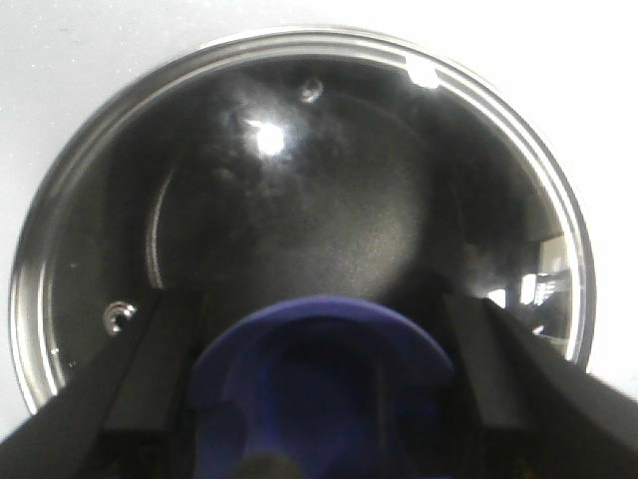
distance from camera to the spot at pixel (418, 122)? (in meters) About 0.207 m.
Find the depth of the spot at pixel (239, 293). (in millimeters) It's about 205 mm away.
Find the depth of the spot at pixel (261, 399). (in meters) I'd say 0.103 m.
